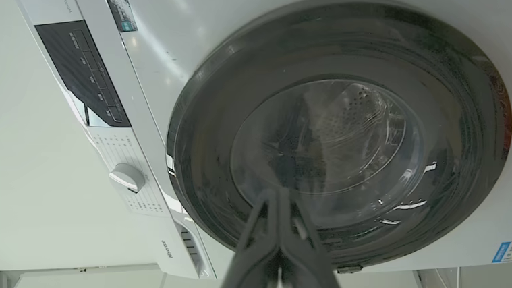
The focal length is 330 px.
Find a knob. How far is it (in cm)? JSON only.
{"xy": [127, 177], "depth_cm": 54.7}
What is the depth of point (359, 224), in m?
0.62
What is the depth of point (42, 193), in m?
1.40
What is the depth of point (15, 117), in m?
1.17
